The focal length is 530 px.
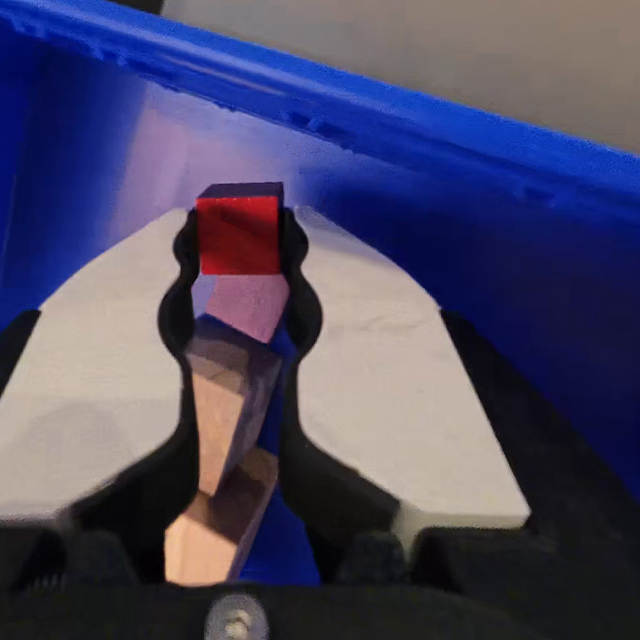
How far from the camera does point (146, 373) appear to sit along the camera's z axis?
3.10 inches

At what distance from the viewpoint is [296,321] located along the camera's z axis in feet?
0.341

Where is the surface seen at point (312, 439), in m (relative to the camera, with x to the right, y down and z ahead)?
(-0.002, 0.015, 0.074)

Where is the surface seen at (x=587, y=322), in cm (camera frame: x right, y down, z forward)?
(8.0, -0.1, 17.9)

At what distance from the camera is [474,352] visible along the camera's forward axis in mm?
90

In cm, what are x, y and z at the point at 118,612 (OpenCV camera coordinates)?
(-1.9, 2.7, 5.1)

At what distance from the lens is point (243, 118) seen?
18.1 centimetres

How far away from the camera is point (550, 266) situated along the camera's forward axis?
17.6 cm

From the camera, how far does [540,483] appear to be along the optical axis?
7.3cm

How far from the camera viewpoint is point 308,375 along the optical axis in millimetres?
82

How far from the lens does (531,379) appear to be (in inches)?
7.45

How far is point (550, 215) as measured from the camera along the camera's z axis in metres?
0.172
